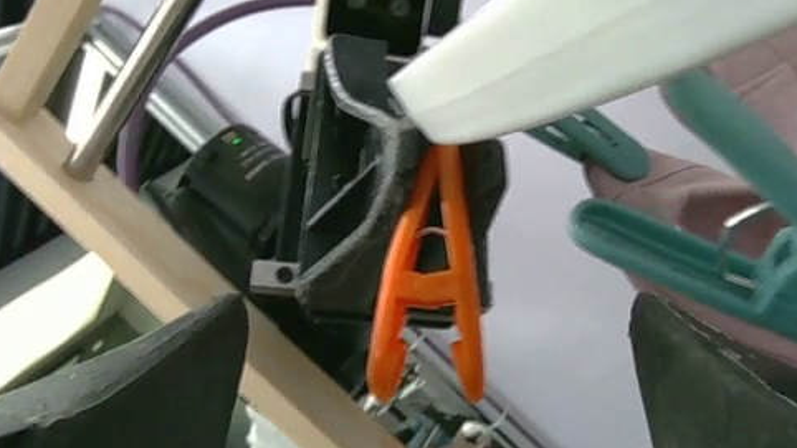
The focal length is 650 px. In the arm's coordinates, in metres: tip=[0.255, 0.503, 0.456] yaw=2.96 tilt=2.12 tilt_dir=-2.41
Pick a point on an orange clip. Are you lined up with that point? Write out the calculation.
Orange clip: at (407, 290)
Where the gripper would land, going straight down: (440, 304)
Offset right in the picture ≈ -0.002 m
Offset up in the picture ≈ -0.005 m (as if seen from straight overhead; perspective puts the point's pixel above the landing spot)
Picture right, in the arm's axes = (cos(yaw), sin(yaw)) = (cos(2.96), sin(2.96)) = (-0.984, 0.181)
Picture up, in the arm's axes = (-sin(yaw), cos(yaw)) = (-0.181, -0.984)
Move = offset right × picture right + offset up × picture up = -0.002 × (-0.984, 0.181) + (-0.005) × (-0.181, -0.984) = (0.003, 0.005) m
New position = tip + move = (0.255, 0.503) + (0.003, 0.005) = (0.258, 0.508) m
Length of the move = √(0.003² + 0.005²) = 0.006 m
Lined up (within 0.02 m)? 0.006 < 0.02, so yes
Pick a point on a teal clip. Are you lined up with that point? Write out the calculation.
Teal clip: at (582, 136)
Where the gripper would land, going straight down: (440, 304)
Offset right in the picture ≈ 0.052 m
Offset up in the picture ≈ 0.007 m
Picture right, in the arm's axes = (cos(yaw), sin(yaw)) = (cos(2.96), sin(2.96)) = (-0.984, 0.181)
Picture up, in the arm's axes = (-sin(yaw), cos(yaw)) = (-0.181, -0.984)
Move = offset right × picture right + offset up × picture up = 0.052 × (-0.984, 0.181) + 0.007 × (-0.181, -0.984) = (-0.052, 0.003) m
New position = tip + move = (0.255, 0.503) + (-0.052, 0.003) = (0.203, 0.506) m
Length of the move = √((-0.052)² + 0.003²) = 0.052 m
Lined up (within 0.02 m)? 0.052 ≥ 0.02, so no
